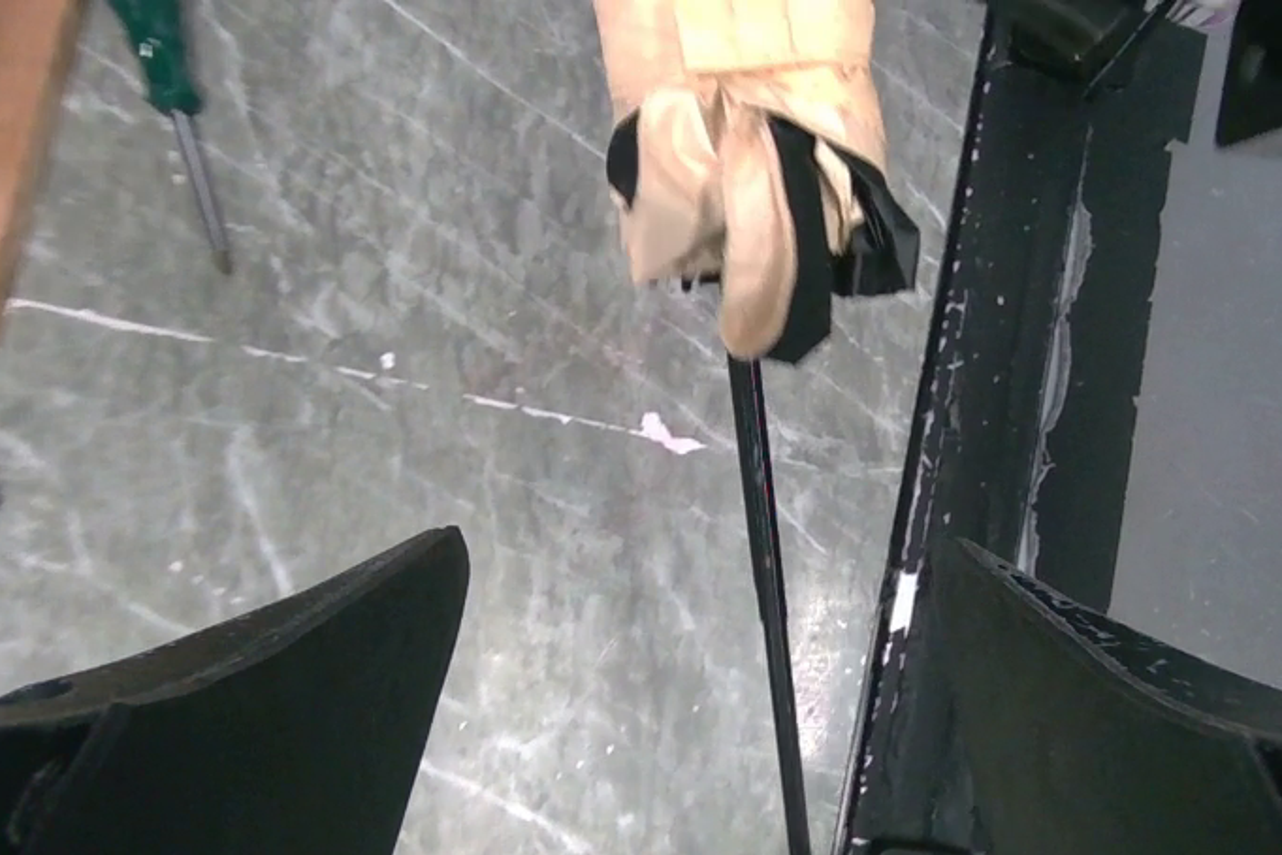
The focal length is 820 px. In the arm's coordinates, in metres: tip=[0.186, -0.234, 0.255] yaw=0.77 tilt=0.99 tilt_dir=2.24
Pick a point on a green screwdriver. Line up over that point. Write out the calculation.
Green screwdriver: pixel (164, 55)
Where the gripper would land: (638, 539)
Error right in the picture ≈ -0.210 m
Error up in the picture ≈ 0.205 m
Picture right, in the arm's axes = (cos(yaw), sin(yaw)) = (cos(0.77), sin(0.77)) = (0.718, 0.696)
Picture up, in the arm's axes = (-sin(yaw), cos(yaw)) = (-0.696, 0.718)
Move = error right × picture right + error up × picture up = -0.210 × (0.718, 0.696) + 0.205 × (-0.696, 0.718) = (-0.293, 0.001) m
Goal = tip + move = (0.186, -0.234) + (-0.293, 0.001) = (-0.107, -0.233) m
Distance to move = √((-0.293)² + 0.001²) = 0.293 m
Lined up before the move (within 0.02 m)? 0.293 ≥ 0.02, so no
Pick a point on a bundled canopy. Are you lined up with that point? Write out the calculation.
Bundled canopy: pixel (746, 164)
Where the gripper would land: (638, 539)
Error right in the picture ≈ 0.013 m
Error up in the picture ≈ 0.085 m
Picture right, in the arm's axes = (cos(yaw), sin(yaw)) = (cos(0.77), sin(0.77)) = (0.718, 0.696)
Picture up, in the arm's axes = (-sin(yaw), cos(yaw)) = (-0.696, 0.718)
Move = error right × picture right + error up × picture up = 0.013 × (0.718, 0.696) + 0.085 × (-0.696, 0.718) = (-0.050, 0.070) m
Goal = tip + move = (0.186, -0.234) + (-0.050, 0.070) = (0.136, -0.164) m
Distance to move = √((-0.050)² + 0.070²) = 0.086 m
Lined up (within 0.02 m)? 0.086 ≥ 0.02, so no
